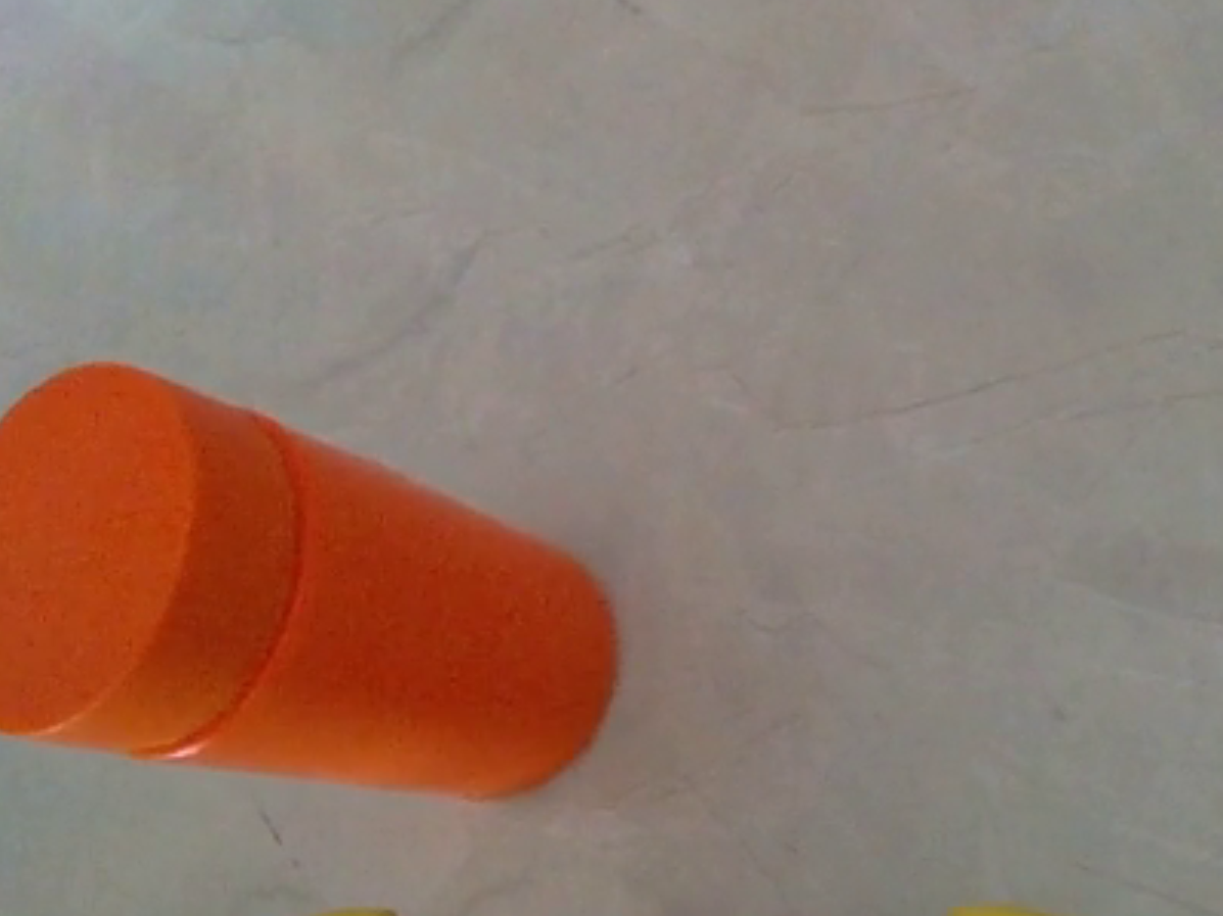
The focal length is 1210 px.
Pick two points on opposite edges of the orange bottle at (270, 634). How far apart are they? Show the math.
Actual span ≈ 4.8 cm
Edges: (248, 766), (305, 437)
Apparent span = √((305 - 248)² + (766 - 437)²) = 334 px
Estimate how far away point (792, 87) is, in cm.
25.4
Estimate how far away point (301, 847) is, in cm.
26.2
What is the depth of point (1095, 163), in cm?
21.9
